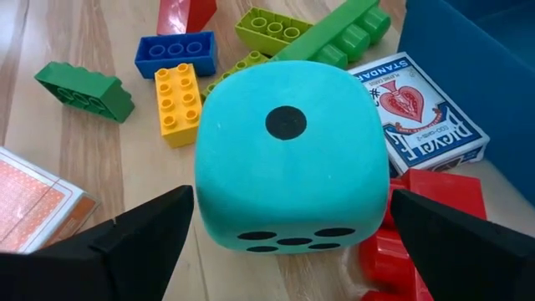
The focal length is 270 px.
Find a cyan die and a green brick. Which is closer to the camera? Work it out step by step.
Cyan die: pixel (292, 168), depth ≈ 9.4 cm
Green brick: pixel (86, 87), depth ≈ 19.9 cm
Depths: 9.4 < 19.9
Answer: cyan die
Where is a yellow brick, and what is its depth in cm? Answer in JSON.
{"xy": [176, 100], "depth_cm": 20.2}
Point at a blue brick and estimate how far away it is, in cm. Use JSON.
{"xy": [174, 52], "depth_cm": 23.0}
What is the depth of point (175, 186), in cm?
19.0
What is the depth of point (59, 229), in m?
0.17
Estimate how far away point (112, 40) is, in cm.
27.1
